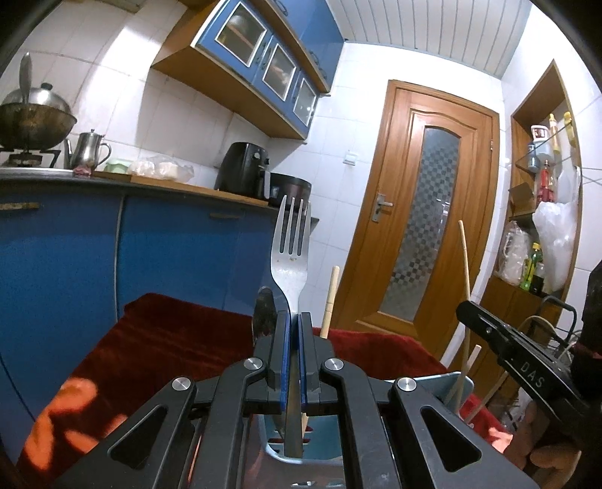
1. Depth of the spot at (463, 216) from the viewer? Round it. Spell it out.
One hundred sixteen centimetres.
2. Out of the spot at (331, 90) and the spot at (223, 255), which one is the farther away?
The spot at (331, 90).
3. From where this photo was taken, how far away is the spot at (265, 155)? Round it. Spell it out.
One hundred twelve centimetres.
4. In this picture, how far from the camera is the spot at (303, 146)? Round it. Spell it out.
One hundred fifty-one centimetres.
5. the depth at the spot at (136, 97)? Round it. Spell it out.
Sixty-three centimetres.
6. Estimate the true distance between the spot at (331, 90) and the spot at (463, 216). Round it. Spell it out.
One hundred twenty-seven centimetres.
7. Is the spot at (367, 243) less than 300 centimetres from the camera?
Yes.
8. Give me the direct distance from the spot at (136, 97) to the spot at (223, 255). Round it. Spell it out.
Eighty centimetres.
